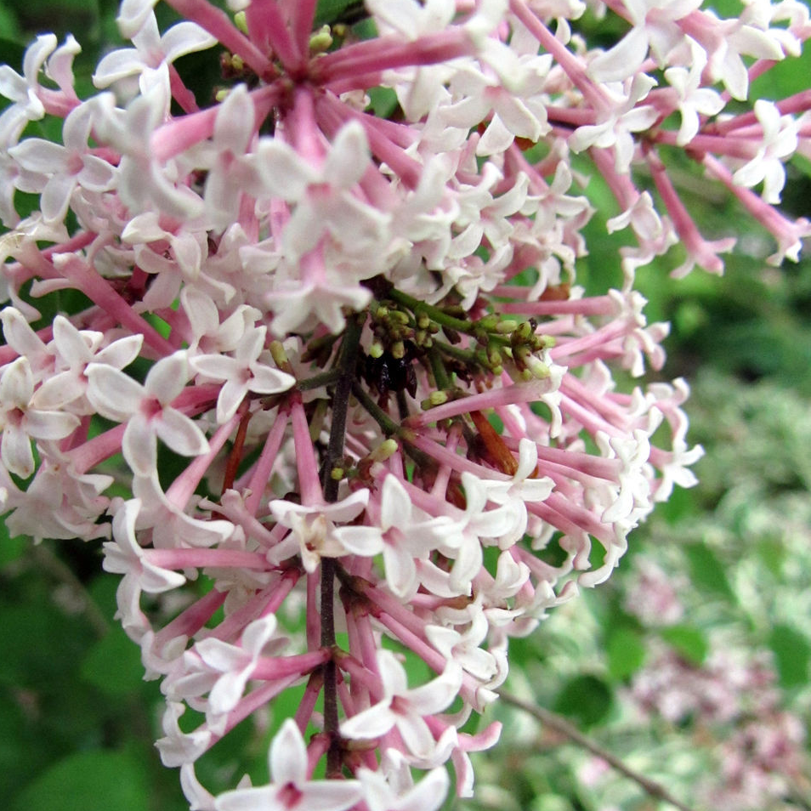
**how far away is the thin twig seen at (331, 564) from the white lilac flower seen at (286, 799)
I need it in cm.**
My estimate is 2.2 cm.

